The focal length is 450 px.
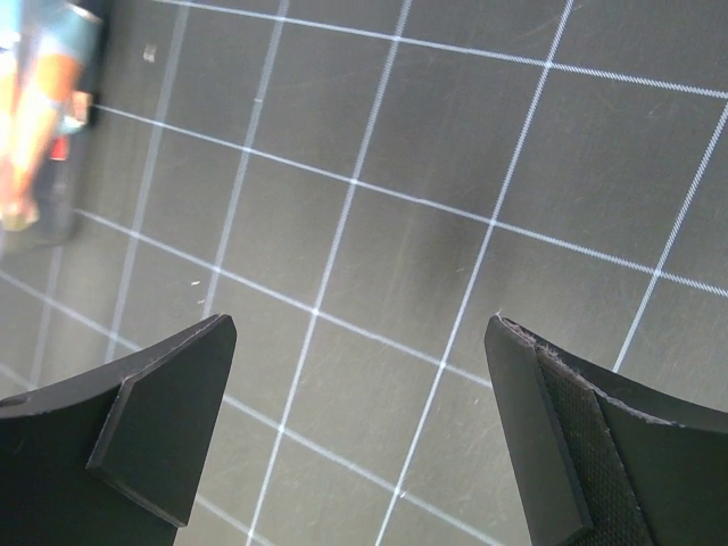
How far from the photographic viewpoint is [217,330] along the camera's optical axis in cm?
13.3

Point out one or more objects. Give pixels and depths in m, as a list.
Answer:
- mat (375,228): 0.338 m

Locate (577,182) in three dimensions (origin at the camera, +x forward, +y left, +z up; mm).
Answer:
(285, -136, 58)

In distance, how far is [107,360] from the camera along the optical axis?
0.456 meters

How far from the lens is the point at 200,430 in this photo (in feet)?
0.398

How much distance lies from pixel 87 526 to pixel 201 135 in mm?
372

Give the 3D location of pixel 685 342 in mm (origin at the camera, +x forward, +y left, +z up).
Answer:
(268, -194, -43)

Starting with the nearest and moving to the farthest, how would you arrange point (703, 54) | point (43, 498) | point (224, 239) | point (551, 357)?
point (43, 498) < point (551, 357) < point (703, 54) < point (224, 239)

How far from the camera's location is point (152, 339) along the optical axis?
430 millimetres

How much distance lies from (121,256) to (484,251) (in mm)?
350

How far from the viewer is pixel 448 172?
0.316m

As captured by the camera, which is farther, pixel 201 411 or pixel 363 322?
pixel 363 322

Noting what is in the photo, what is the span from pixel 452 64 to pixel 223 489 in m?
0.408

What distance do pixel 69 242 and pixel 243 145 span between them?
240 mm

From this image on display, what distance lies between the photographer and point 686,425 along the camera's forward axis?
0.209 feet

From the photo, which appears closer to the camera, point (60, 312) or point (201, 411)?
point (201, 411)

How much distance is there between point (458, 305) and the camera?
0.318 m

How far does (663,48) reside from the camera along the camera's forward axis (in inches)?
10.39
